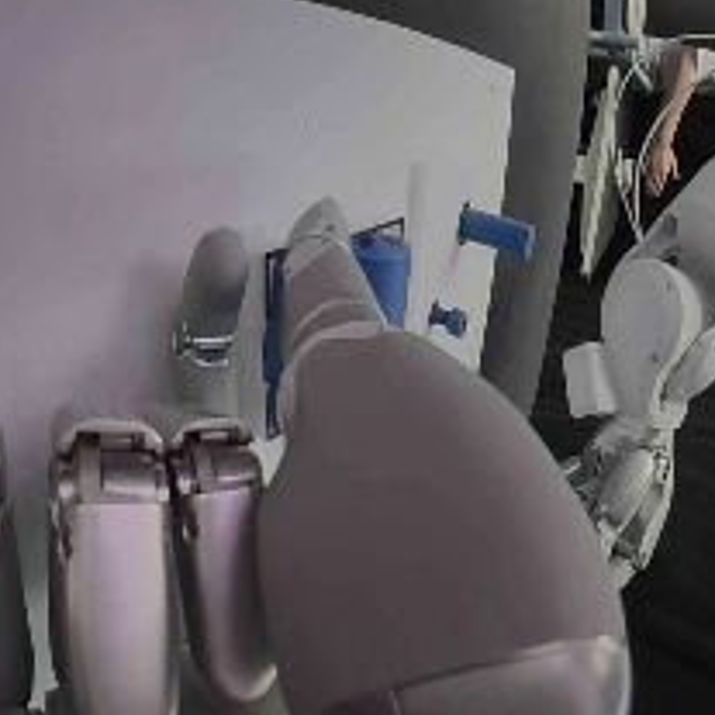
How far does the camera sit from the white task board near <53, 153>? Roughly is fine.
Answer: About 86mm.
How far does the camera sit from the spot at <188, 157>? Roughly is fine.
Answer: About 116mm.
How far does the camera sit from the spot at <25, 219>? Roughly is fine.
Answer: About 84mm.
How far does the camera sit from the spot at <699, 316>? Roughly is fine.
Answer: About 332mm.
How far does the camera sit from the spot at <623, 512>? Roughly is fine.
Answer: About 356mm.
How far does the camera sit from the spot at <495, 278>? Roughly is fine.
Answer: About 388mm.
